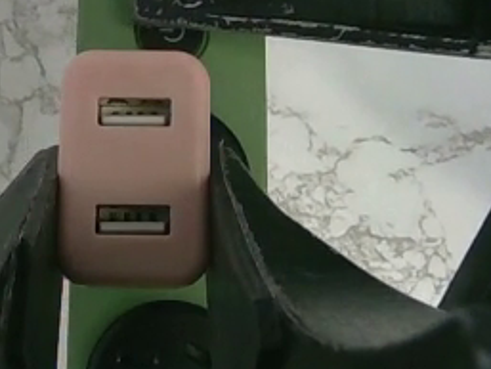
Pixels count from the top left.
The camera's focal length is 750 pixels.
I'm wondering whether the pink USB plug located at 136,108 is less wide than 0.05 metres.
Yep.
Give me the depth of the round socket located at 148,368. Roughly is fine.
Approx. 16 centimetres.
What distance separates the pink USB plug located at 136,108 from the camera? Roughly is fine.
Approx. 13 centimetres.
